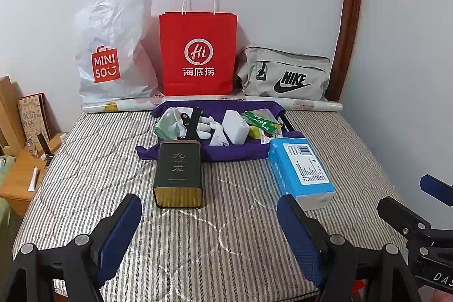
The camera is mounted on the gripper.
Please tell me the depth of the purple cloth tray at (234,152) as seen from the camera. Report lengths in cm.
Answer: Roughly 44.4 centimeters.
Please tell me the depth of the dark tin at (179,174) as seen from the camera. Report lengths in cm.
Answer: Roughly 34.0 centimeters.
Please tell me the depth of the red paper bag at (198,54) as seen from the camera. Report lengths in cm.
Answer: Roughly 59.4 centimeters.
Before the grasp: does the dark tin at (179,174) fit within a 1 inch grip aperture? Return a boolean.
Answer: False
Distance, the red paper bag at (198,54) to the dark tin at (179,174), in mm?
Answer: Roughly 404 millimeters.
